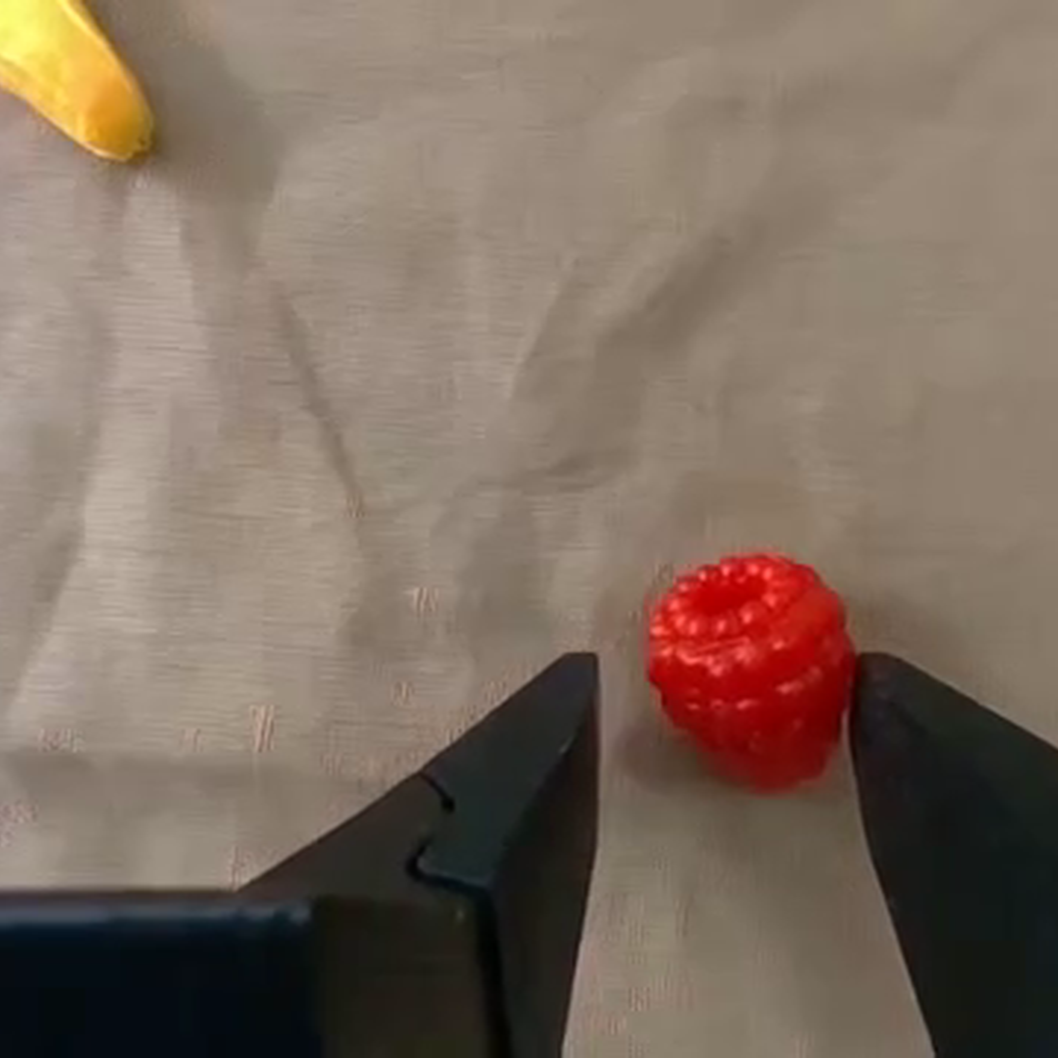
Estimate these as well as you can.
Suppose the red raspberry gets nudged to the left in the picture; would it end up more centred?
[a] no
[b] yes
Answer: b
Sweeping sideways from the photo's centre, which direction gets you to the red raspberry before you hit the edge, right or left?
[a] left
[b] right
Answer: b
